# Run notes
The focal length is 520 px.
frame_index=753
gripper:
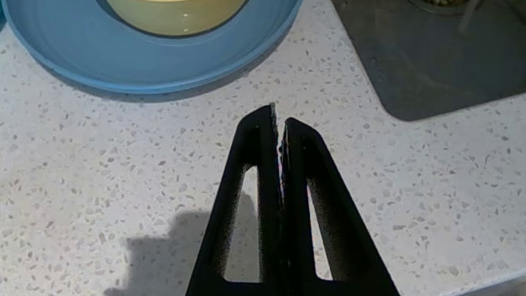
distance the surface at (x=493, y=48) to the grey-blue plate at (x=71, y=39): 20 in.
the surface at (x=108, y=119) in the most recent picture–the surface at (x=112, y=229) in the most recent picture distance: 3 in.
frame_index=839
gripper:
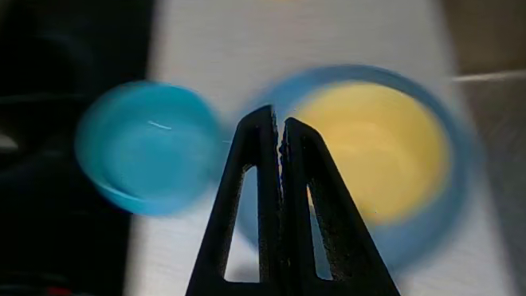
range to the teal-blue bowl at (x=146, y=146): 18 in.
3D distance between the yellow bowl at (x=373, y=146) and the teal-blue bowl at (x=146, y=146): 8 in.
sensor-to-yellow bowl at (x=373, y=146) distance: 17 in.
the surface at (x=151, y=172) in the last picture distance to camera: 18 in.
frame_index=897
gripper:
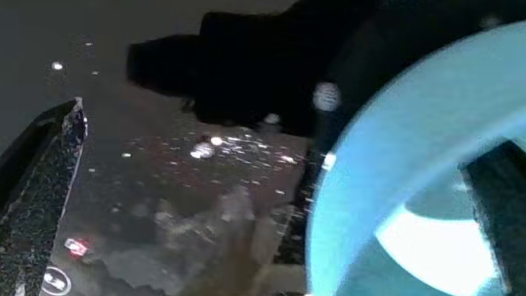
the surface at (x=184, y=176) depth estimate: 6 in.
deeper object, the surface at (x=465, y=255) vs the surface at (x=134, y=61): The surface at (x=465, y=255).
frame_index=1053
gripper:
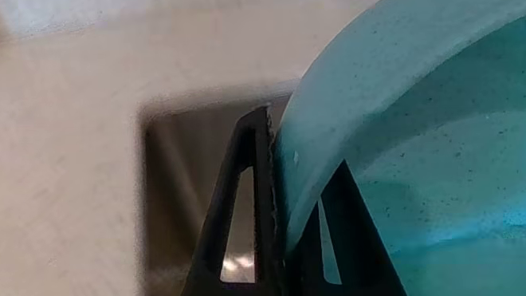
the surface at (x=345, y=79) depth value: 4 in.
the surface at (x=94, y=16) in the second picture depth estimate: 23 in.
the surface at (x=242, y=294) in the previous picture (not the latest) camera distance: 6 in.
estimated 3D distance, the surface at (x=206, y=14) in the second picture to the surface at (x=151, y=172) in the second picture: 8 in.
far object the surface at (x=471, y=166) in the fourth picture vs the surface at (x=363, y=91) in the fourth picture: The surface at (x=471, y=166) in the fourth picture.
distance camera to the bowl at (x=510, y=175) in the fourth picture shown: 6 in.
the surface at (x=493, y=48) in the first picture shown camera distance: 25 in.
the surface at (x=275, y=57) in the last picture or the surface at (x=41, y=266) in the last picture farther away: The surface at (x=275, y=57) in the last picture.
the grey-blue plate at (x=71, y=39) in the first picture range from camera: 13 in.
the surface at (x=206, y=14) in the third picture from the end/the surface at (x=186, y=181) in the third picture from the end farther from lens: The surface at (x=206, y=14) in the third picture from the end.
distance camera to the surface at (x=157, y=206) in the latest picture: 12 in.
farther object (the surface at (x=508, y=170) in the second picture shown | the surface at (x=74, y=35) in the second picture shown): The surface at (x=508, y=170) in the second picture shown.
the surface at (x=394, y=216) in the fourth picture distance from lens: 6 in.
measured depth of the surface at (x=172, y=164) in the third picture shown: 6 in.
